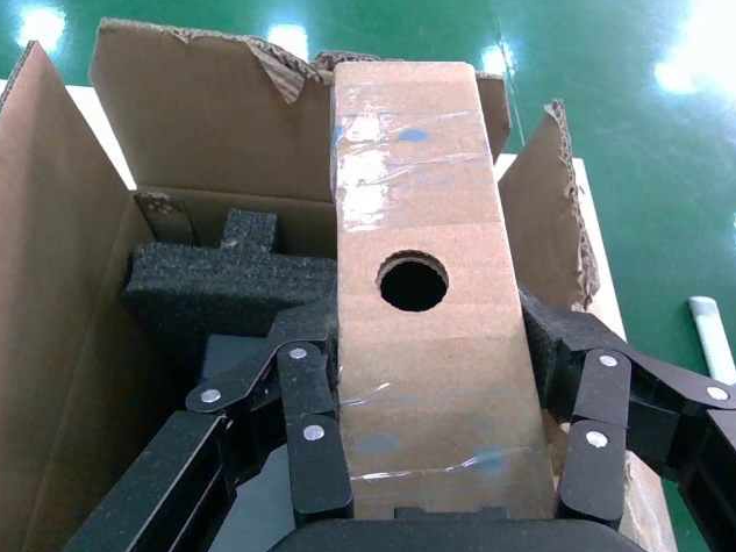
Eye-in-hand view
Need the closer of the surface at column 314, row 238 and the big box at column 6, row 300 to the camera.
That's the big box at column 6, row 300.
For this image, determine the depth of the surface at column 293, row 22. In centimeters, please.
Maybe 156.4 centimeters.
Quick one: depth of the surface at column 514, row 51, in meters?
1.657 meters from the camera.
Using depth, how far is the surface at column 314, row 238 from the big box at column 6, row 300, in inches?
My estimate is 9.8 inches.
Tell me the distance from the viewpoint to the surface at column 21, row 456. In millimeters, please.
It's 293 millimeters away.
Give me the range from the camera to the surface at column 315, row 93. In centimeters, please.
About 33.3 centimeters.
